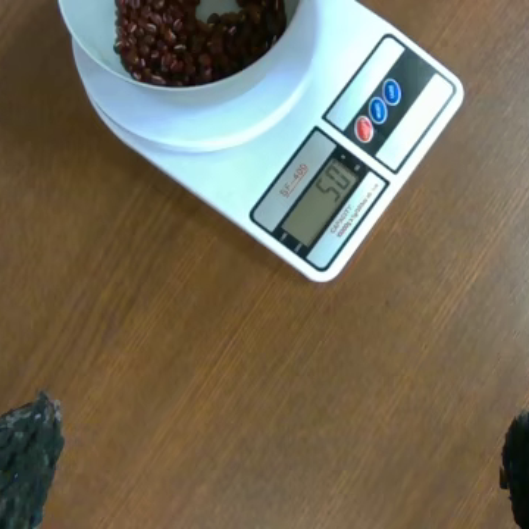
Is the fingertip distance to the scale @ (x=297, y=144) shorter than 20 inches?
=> Yep
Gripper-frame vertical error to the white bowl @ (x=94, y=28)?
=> Up by 2.9 inches
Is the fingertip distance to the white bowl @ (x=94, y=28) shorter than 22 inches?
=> Yep
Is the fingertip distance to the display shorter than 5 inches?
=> Nope
